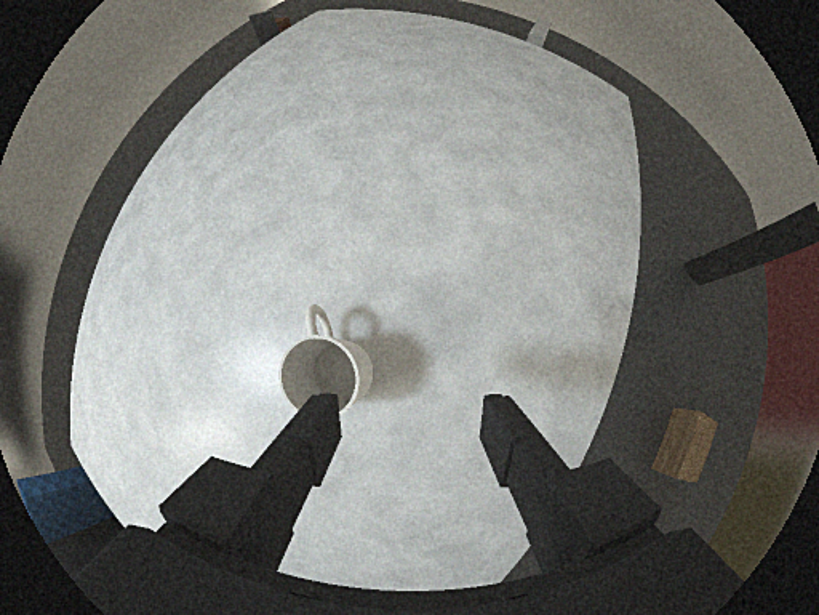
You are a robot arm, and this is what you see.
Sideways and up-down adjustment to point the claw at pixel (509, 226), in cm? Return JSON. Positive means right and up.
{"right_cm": 13.8, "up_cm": 14.0}
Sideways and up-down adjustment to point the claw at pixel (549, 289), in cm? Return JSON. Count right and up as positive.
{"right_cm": 18.9, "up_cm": 5.4}
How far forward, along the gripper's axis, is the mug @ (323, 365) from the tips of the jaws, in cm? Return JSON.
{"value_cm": 19.4}
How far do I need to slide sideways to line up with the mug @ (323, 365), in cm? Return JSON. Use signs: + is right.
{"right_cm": -10.6}
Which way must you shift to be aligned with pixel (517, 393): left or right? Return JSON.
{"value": "right"}
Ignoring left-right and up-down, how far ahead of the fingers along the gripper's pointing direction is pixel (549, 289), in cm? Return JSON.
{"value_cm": 22.7}
